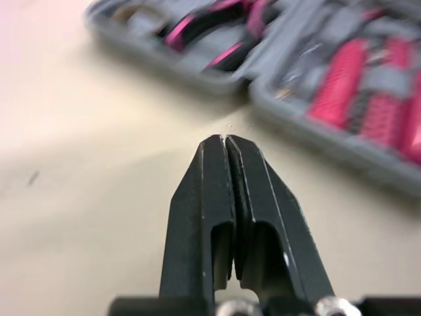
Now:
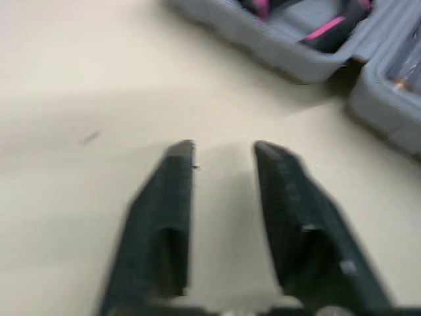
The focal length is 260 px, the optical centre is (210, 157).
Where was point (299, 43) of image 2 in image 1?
[205, 69]
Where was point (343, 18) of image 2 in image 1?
[237, 45]
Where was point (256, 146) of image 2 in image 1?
on the gripper
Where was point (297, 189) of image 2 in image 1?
on the gripper
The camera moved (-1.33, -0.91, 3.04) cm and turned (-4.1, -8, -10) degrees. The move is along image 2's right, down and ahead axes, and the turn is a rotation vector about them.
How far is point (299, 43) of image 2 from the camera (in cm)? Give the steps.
Match in image 1: (205, 69)
Lens distortion: small
With the camera's turn undone = (205, 69) rotated by (4.1, 8, 10) degrees = (259, 50)
Disparity in x = 259 - 299 = -40 px
Pixels from centre = 259 - 210 = 49 px
Depth = (focal length · move right - pixels from centre · move ahead) / disparity = (260 · (-1.33) - 49 · 3.04) / (-40) = (-345.8 - 148.96) / (-40) = -494.76 / (-40) = 12.4 cm
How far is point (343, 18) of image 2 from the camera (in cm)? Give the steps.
Match in image 1: (237, 45)
Lens distortion: small
With the camera's turn undone = (237, 45) rotated by (4.1, 8, 10) degrees = (298, 29)
Disparity in x = 298 - 343 = -45 px
Pixels from centre = 298 - 210 = 88 px
Depth = (focal length · move right - pixels from centre · move ahead) / disparity = (260 · (-1.33) - 88 · 3.04) / (-45) = (-345.8 - 267.52) / (-45) = -613.32 / (-45) = 13.6 cm
